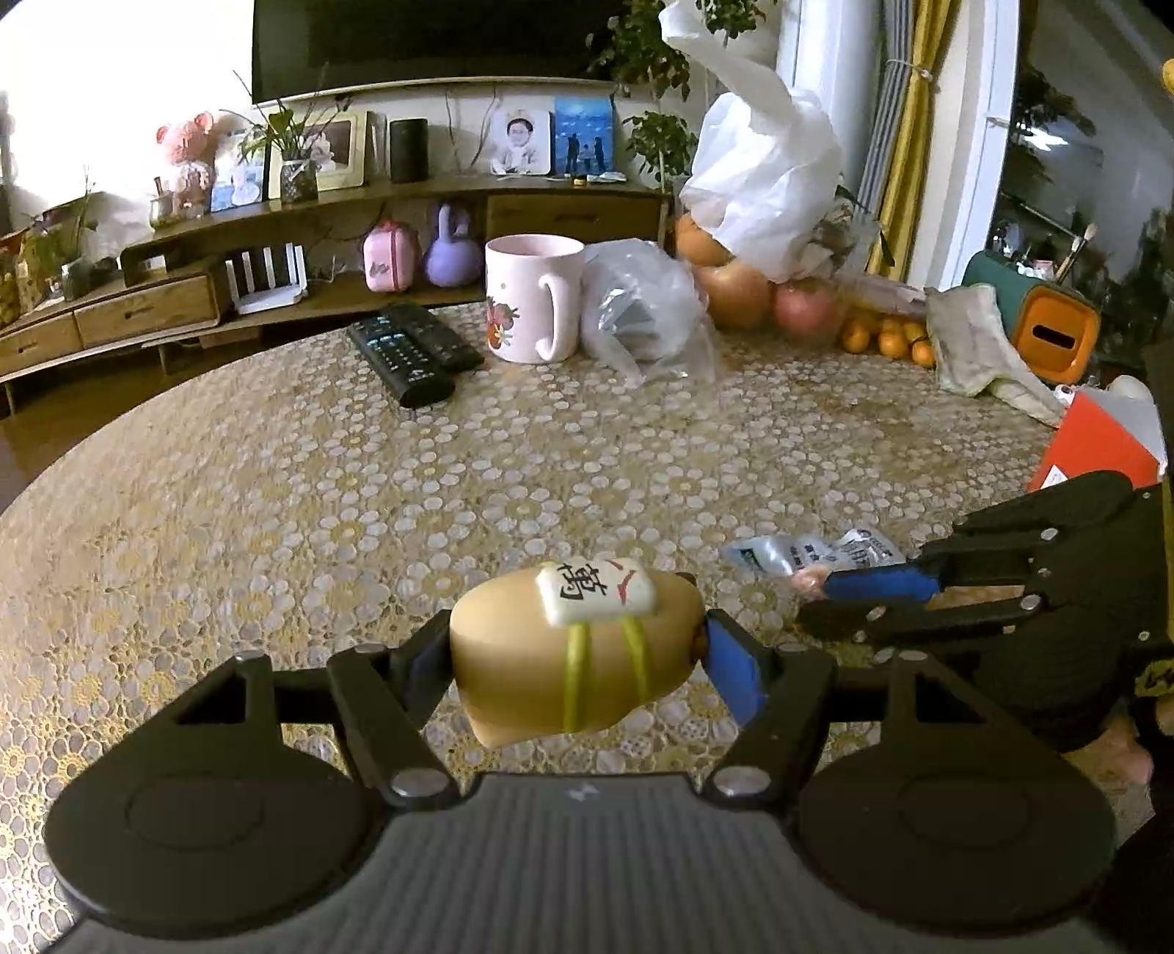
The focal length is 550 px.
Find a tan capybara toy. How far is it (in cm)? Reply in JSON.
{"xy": [556, 647], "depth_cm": 11.8}
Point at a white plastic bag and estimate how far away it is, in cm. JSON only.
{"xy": [768, 164], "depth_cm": 37.7}
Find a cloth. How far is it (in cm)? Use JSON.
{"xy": [976, 356], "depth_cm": 53.2}
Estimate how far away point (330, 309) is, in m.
1.407
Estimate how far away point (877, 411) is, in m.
0.432
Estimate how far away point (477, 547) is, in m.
0.278
